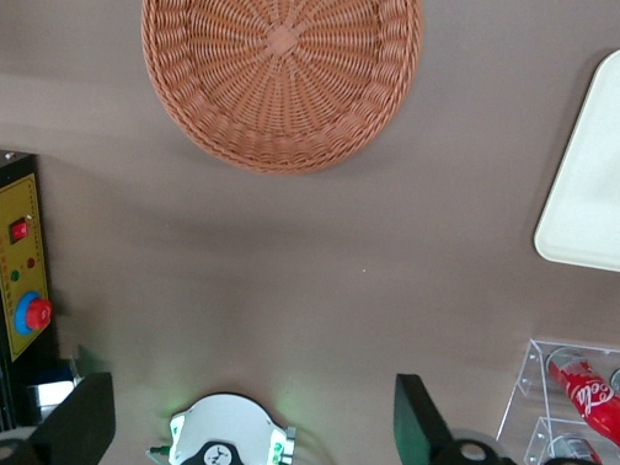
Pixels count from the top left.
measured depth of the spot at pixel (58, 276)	0.68 m.
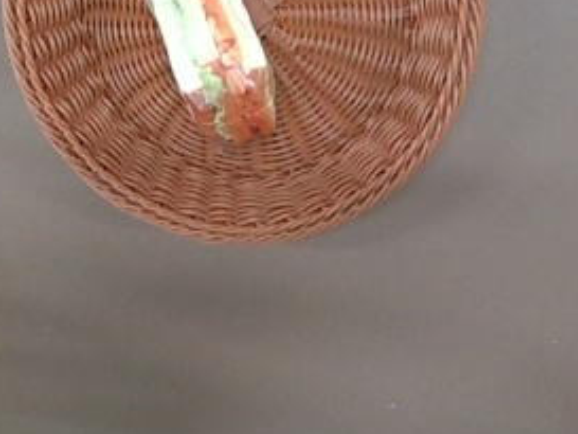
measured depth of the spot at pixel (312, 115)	0.57 m.
